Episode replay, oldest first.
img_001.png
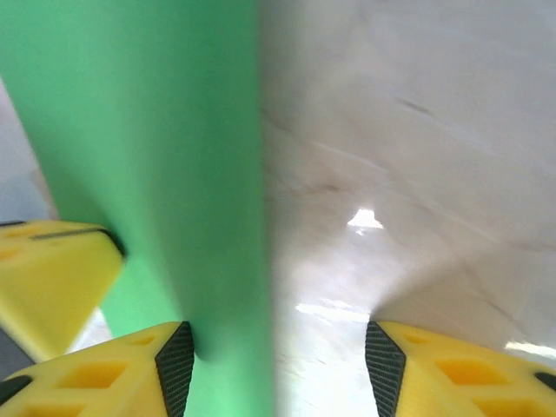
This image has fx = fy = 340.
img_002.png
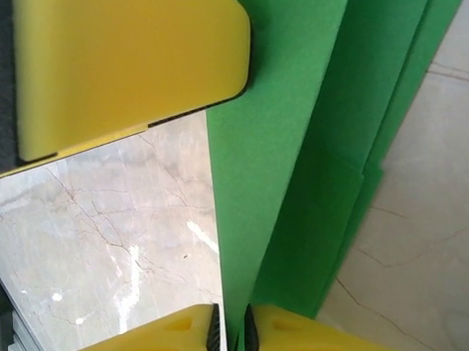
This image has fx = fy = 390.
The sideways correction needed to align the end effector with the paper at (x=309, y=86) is 1.3 cm to the right.
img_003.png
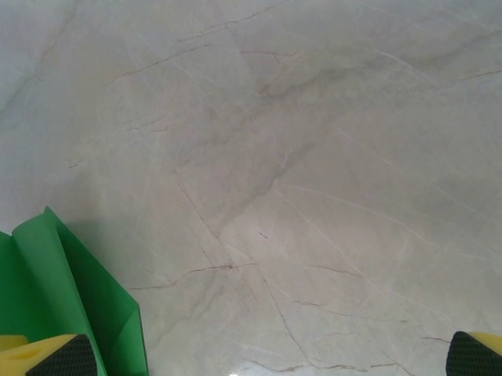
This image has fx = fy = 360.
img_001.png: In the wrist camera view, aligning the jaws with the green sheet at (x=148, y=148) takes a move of 3.6 cm to the left and 4.6 cm up.
